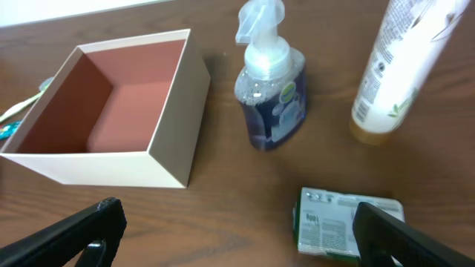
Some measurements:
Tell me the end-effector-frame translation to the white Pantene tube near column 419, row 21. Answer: Right by 11.5 cm, then up by 7.3 cm, then forward by 9.4 cm.
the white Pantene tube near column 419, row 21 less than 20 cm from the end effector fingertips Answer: Yep.
